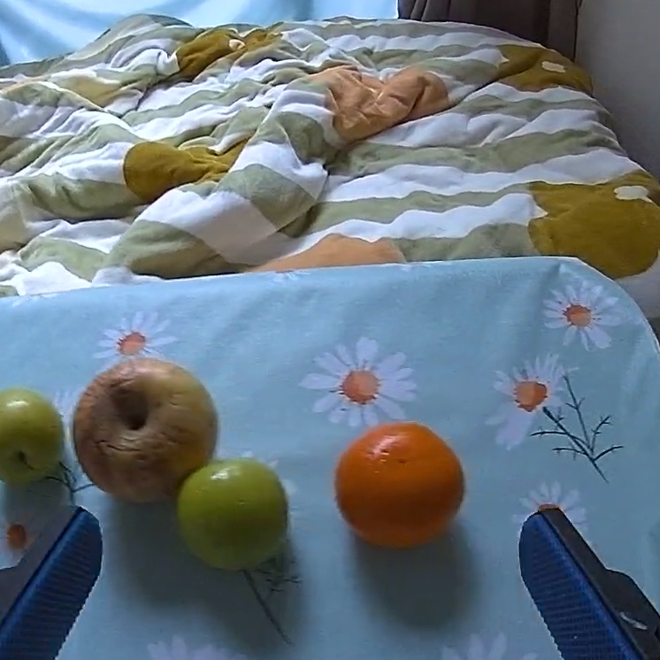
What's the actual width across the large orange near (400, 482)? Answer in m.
0.057 meters

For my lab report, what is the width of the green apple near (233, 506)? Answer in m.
0.048 meters

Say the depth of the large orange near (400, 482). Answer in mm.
224 millimeters

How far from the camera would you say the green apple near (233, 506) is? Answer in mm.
223 millimeters

